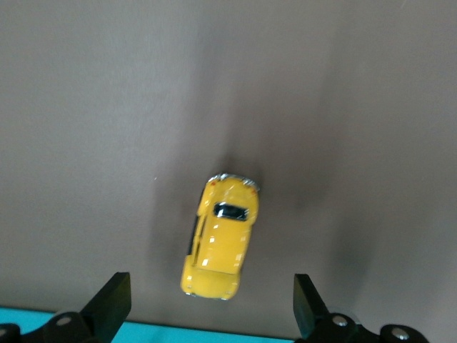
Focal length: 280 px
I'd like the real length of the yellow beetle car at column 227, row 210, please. 9.5 centimetres.
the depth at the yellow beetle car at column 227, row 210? 19.1 centimetres.
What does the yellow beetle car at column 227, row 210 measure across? 4.2 centimetres.
